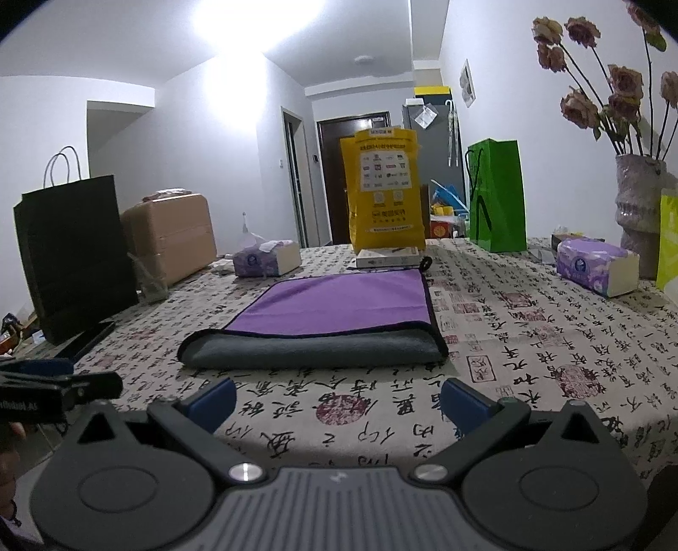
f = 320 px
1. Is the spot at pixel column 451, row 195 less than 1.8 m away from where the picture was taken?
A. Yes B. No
B.
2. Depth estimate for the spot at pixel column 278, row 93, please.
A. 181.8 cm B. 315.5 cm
B.
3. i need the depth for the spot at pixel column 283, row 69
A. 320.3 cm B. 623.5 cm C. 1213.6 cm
A.
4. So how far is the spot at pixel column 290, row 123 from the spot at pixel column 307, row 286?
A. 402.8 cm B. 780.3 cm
A.
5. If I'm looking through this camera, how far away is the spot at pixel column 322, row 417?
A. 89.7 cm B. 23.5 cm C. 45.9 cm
B.
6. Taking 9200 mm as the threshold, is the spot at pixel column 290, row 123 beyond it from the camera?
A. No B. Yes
A.
